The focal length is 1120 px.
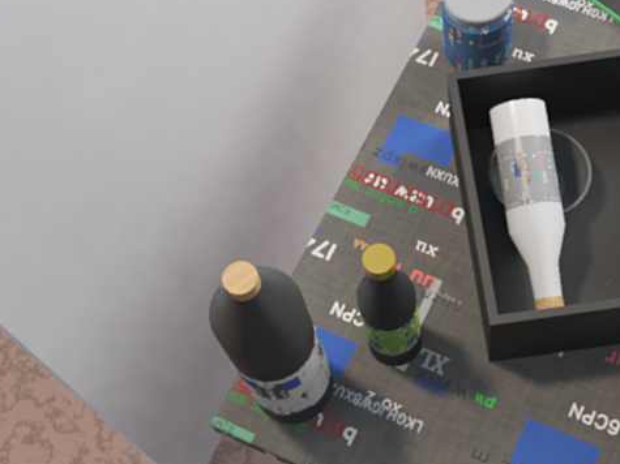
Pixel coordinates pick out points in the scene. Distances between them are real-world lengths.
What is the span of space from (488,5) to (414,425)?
48.4 cm

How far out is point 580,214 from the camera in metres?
1.275

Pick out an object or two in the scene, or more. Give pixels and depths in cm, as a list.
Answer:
- jar (477, 20): 127.5 cm

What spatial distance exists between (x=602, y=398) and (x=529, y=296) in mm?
138

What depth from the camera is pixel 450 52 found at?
1355mm

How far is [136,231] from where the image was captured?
1436mm

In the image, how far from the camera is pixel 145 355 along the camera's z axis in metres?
1.608

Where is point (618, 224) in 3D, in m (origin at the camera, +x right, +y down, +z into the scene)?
(0.351, -0.008, 1.263)

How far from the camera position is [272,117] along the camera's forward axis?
1702 millimetres

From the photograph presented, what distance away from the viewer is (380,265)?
3.393 ft

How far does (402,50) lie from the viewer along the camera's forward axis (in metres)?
2.175

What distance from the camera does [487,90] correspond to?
1.263 metres

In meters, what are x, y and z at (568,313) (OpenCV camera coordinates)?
(0.257, 0.081, 1.105)
